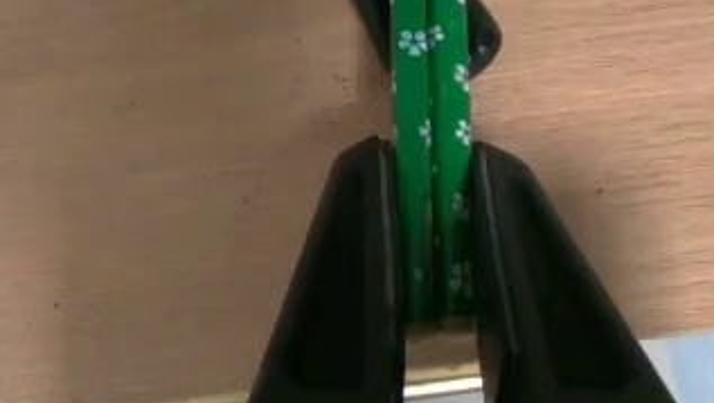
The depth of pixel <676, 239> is 14.0 centimeters.
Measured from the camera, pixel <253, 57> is 15.2 centimeters away.
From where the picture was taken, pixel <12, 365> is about 14.7 centimeters away.
